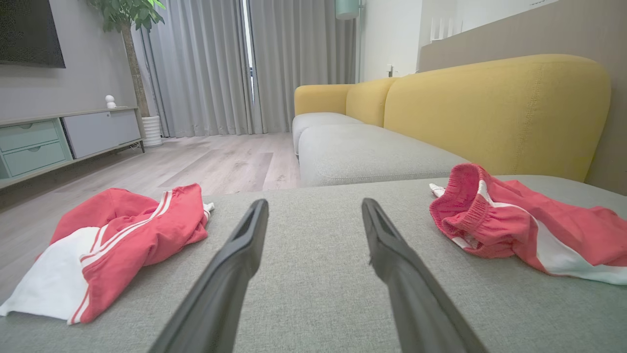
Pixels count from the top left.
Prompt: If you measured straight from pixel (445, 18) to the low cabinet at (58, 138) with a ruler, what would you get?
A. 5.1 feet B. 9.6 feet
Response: B.

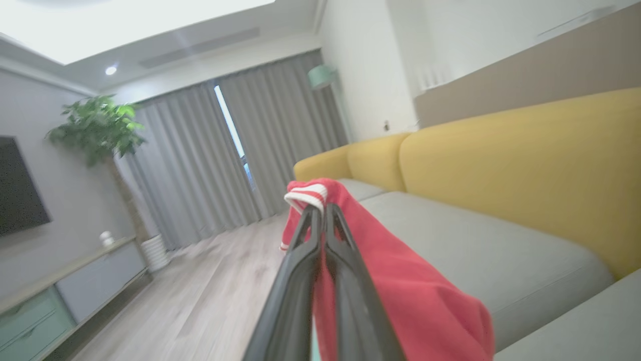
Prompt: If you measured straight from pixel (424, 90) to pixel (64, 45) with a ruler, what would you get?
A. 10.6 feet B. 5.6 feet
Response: A.

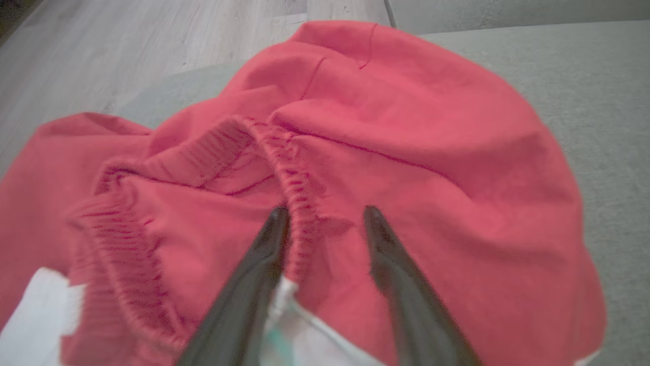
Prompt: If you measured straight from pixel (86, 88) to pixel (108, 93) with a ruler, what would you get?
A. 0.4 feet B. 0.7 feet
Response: A.

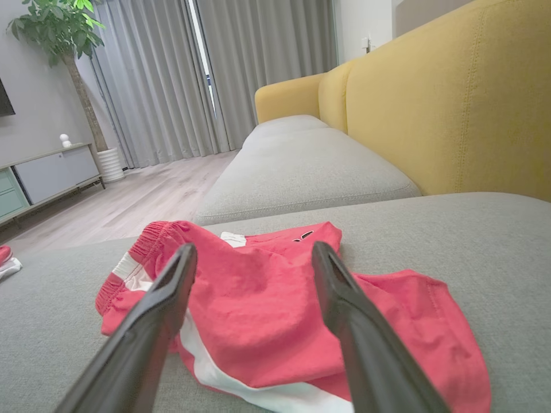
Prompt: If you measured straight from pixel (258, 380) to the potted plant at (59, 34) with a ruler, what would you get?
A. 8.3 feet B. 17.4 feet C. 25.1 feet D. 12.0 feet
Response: D.

